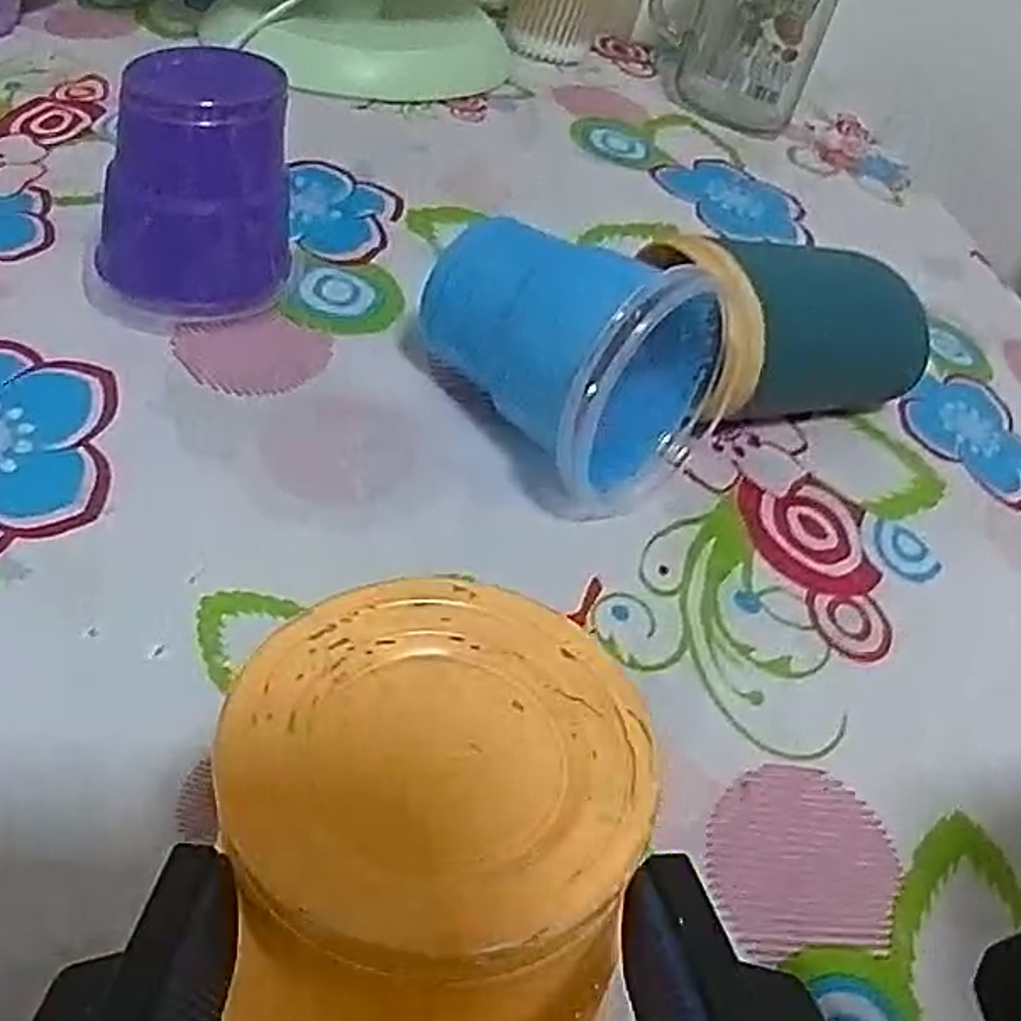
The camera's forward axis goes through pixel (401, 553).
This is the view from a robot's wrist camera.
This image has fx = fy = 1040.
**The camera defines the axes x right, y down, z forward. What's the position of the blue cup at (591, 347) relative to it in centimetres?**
[4.6, -6.6, 26.6]

